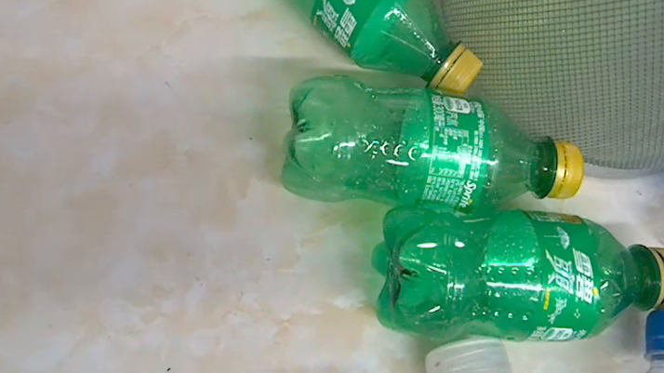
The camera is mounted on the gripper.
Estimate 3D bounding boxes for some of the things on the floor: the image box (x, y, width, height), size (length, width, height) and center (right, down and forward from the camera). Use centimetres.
1. green plastic bottle: [282, 75, 302, 138], [15.8, 5.2, 5.9], [5.4, -1.1, 33.4] cm

